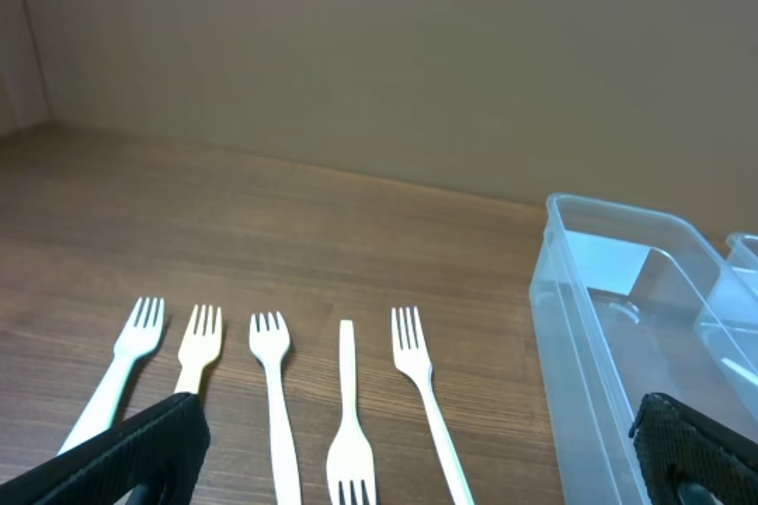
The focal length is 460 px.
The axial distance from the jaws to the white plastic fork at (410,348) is 21.3 centimeters.
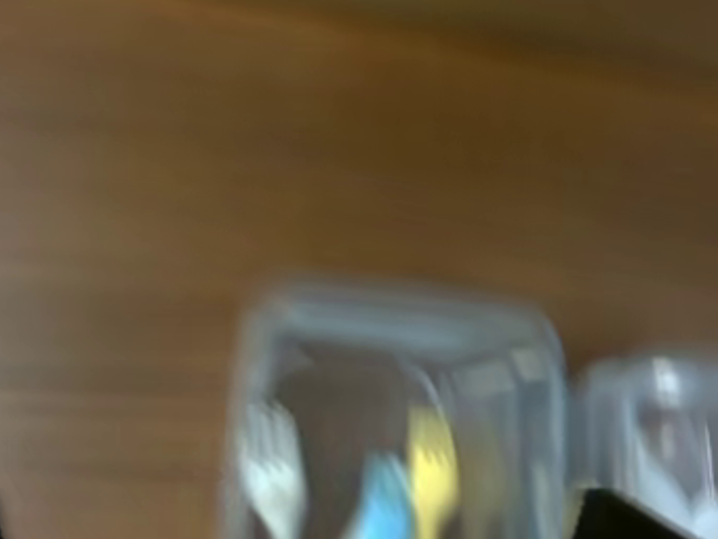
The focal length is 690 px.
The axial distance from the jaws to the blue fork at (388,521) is 19.1 centimeters.
